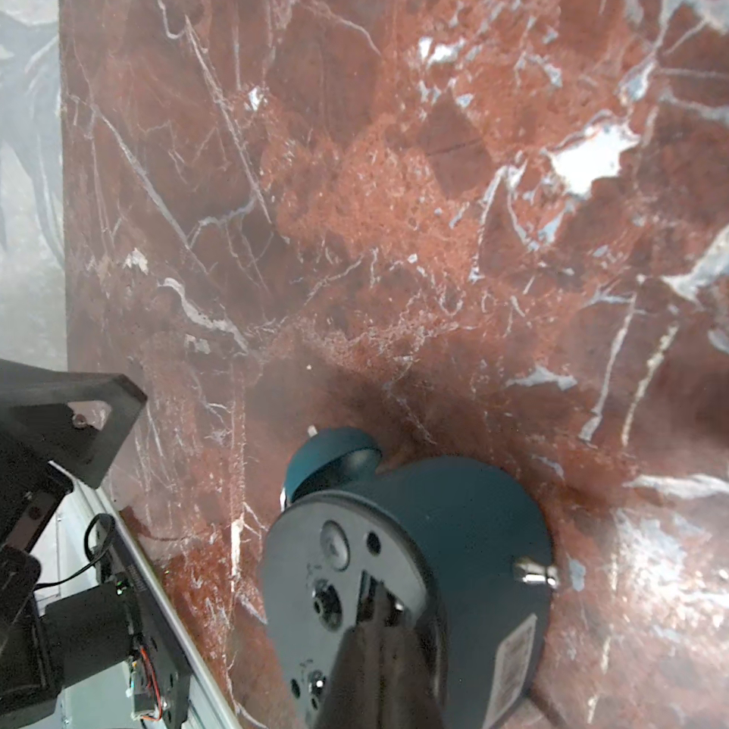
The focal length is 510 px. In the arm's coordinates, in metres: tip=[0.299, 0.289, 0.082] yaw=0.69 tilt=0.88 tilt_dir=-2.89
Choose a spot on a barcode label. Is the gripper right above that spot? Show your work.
Barcode label: at (515, 652)
Where the gripper would land: (573, 523)
Offset right in the picture ≈ -0.004 m
Offset up in the picture ≈ -0.028 m
Picture right, in the arm's axes = (cos(yaw), sin(yaw)) = (cos(0.69), sin(0.69)) = (0.771, 0.637)
Picture up, in the arm's axes = (-sin(yaw), cos(yaw)) = (-0.637, 0.771)
Move = offset right * picture right + offset up * picture up = -0.004 * (0.771, 0.637) + (-0.028) * (-0.637, 0.771) = (0.015, -0.024) m
Target = tip + move = (0.299, 0.289) + (0.015, -0.024) = (0.314, 0.265) m
Length of the move = sqrt(0.015^2 + (-0.024)^2) = 0.028 m
Lined up (within 0.02 m)? 0.028 >= 0.02, so no
